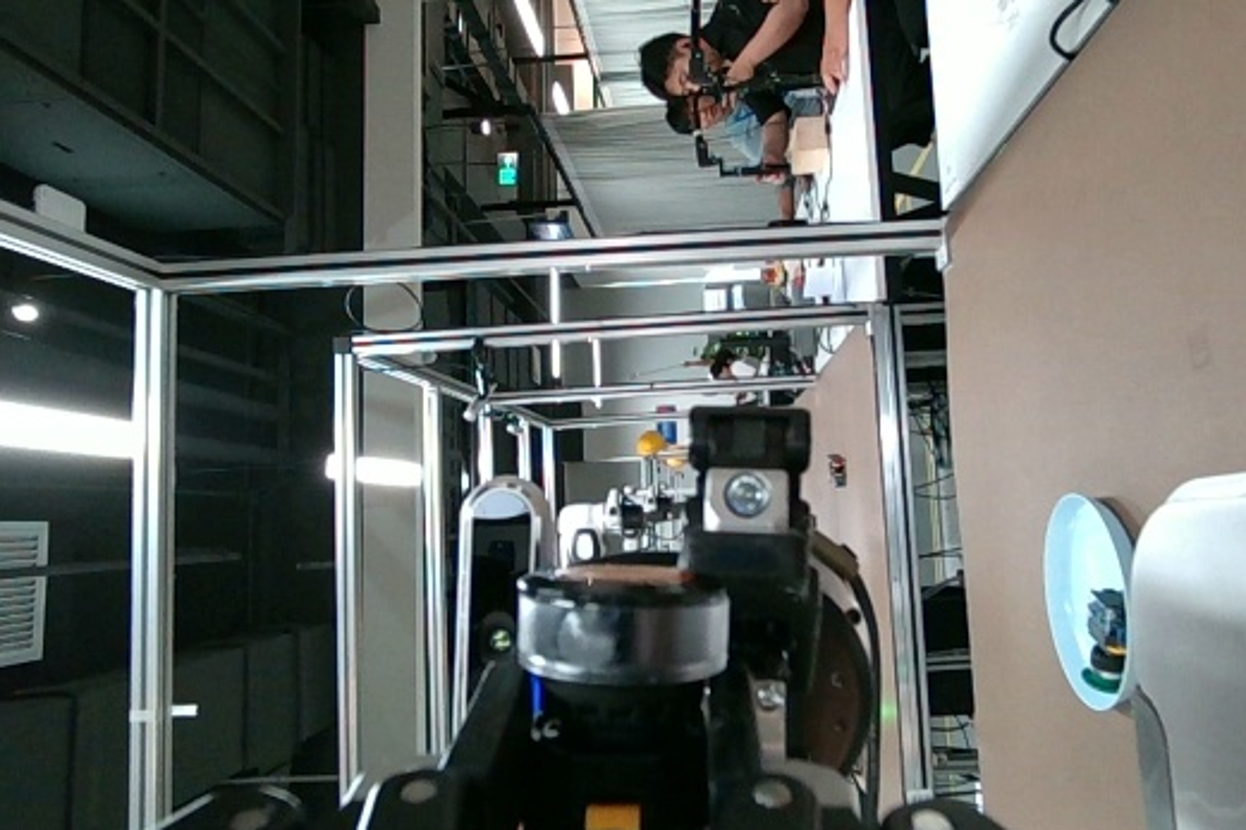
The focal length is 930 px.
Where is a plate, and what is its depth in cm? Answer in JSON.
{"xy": [1086, 536], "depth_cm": 80.2}
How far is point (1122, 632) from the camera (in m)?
0.725
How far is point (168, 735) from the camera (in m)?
1.354
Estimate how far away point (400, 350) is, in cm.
210.7
